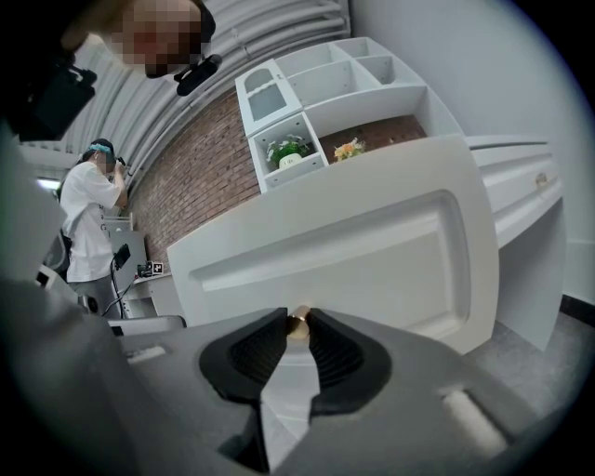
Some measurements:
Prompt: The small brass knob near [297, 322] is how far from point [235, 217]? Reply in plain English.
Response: Straight line: 10.5 cm.

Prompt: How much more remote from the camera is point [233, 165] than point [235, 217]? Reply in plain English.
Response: 85.0 cm more distance.

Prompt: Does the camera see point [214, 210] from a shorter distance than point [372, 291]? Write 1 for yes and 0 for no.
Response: 0

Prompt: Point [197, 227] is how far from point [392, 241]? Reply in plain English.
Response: Straight line: 139.5 cm.

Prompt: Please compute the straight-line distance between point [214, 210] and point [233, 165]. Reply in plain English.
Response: Close to 39.8 cm.

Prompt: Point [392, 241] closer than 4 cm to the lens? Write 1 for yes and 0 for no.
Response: 0

